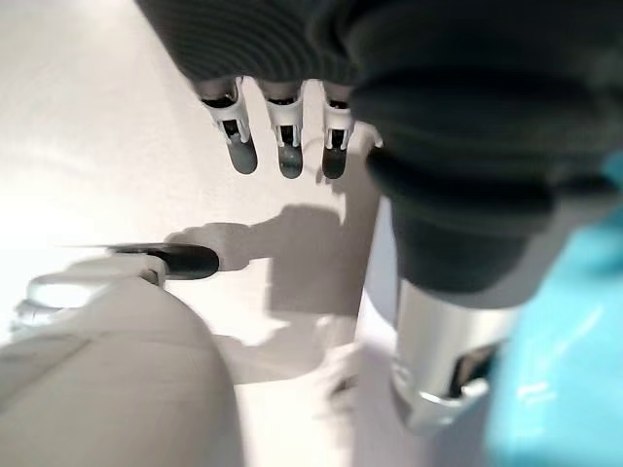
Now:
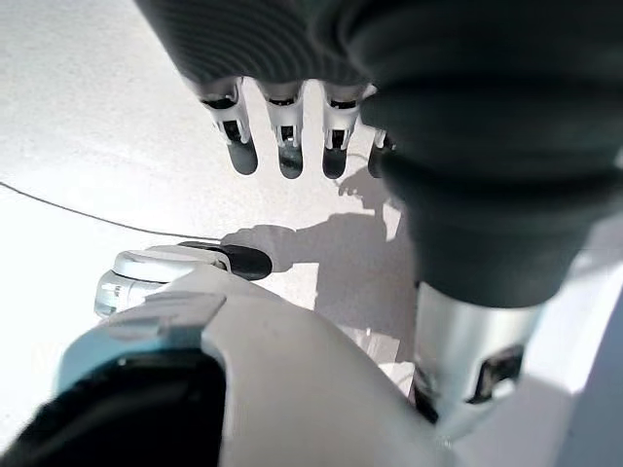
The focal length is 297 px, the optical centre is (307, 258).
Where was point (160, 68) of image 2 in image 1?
[69, 53]
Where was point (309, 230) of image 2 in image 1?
[263, 224]
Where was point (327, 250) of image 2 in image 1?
[281, 242]
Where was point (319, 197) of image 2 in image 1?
[267, 188]
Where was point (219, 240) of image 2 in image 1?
[161, 240]
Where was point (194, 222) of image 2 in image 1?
[128, 224]
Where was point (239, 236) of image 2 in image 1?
[185, 235]
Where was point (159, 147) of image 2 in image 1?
[77, 143]
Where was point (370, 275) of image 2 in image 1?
[328, 265]
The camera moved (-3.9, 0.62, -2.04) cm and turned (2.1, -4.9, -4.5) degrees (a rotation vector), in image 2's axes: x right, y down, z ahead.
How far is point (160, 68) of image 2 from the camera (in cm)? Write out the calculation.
In image 1: (69, 53)
Lens distortion: small
Corrected for the turn = (69, 53) rotated by (-2.1, 4.9, 4.5) degrees = (128, 64)
Parallax in x = 128 - 160 = -32 px
Pixels from centre = 128 - 307 = -179 px
Depth = (focal length * move right - pixels from centre * move ahead) / parallax = (297 * (-3.9) - (-179) * (-2.04)) / (-32) = (-1158.3 - 365.16) / (-32) = -1523.46 / (-32) = 47.6 cm
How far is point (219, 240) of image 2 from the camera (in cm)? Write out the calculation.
In image 1: (161, 240)
Lens distortion: small
Corrected for the turn = (161, 240) rotated by (-2.1, 4.9, 4.5) degrees = (193, 241)
Parallax in x = 193 - 219 = -26 px
Pixels from centre = 193 - 307 = -114 px
Depth = (focal length * move right - pixels from centre * move ahead) / parallax = (297 * (-3.9) - (-114) * (-2.04)) / (-26) = (-1158.3 - 232.56) / (-26) = -1390.86 / (-26) = 53.5 cm
